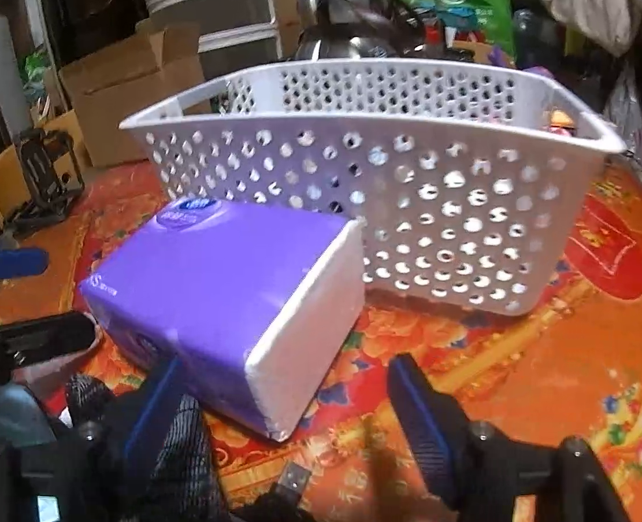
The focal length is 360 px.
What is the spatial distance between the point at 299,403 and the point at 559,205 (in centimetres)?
15.1

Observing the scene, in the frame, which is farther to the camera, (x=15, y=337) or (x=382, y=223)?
(x=382, y=223)

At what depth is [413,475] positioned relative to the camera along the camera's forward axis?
0.456 feet

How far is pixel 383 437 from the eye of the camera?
0.513ft

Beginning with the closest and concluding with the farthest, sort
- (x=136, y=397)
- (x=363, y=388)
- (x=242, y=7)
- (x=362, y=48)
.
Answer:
1. (x=136, y=397)
2. (x=363, y=388)
3. (x=362, y=48)
4. (x=242, y=7)

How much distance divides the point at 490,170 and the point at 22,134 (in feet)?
1.673

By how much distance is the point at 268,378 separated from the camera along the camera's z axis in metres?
0.121

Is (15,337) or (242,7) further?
(242,7)

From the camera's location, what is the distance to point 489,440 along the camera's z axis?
71 mm

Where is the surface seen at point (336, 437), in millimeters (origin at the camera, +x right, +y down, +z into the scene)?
(9, 87, 159)

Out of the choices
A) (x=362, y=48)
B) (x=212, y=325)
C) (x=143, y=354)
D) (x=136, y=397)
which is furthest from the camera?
(x=362, y=48)

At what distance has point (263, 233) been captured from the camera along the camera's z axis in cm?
16.6

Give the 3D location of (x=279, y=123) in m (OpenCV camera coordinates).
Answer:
(-0.019, -0.066, 0.160)

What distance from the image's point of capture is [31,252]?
168mm

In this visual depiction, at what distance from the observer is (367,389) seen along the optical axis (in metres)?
0.179

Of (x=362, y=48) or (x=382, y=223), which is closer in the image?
(x=382, y=223)

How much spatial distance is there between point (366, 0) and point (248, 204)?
1.038ft

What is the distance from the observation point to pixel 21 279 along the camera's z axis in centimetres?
28.8

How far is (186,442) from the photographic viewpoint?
12.9cm

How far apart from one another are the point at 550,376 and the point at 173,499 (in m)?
0.200

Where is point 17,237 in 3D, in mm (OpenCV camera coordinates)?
(-430, -36, 368)

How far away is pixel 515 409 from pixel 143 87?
550mm

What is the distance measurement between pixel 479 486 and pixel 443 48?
0.598 m
